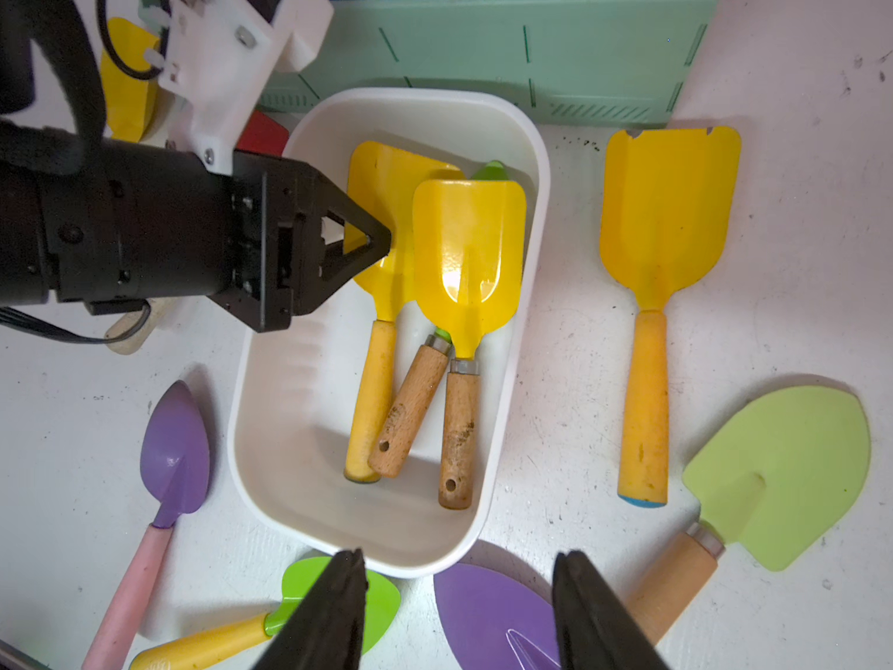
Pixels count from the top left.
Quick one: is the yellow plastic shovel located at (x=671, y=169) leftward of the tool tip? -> No.
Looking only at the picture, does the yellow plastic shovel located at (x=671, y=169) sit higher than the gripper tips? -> Yes.
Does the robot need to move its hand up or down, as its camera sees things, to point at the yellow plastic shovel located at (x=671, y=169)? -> up
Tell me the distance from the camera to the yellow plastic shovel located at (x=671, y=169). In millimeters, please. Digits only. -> 239
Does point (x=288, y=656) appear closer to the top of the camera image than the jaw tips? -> No.
